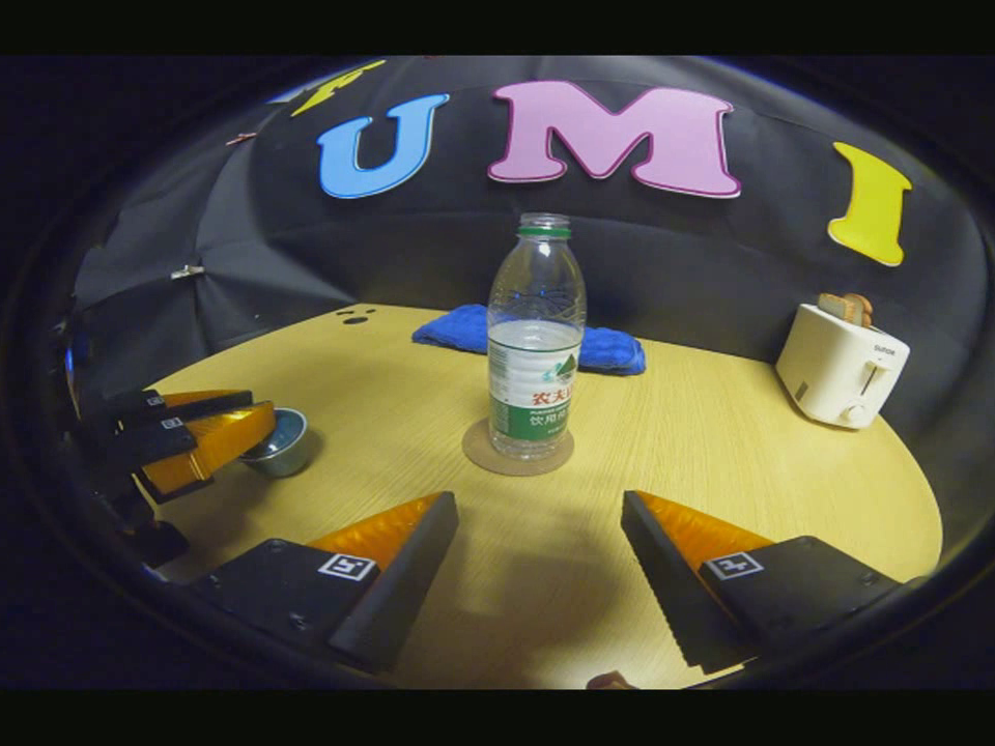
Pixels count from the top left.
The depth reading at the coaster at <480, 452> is eleven inches.
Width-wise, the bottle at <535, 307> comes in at two inches.
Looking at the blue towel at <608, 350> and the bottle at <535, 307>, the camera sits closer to the bottle.
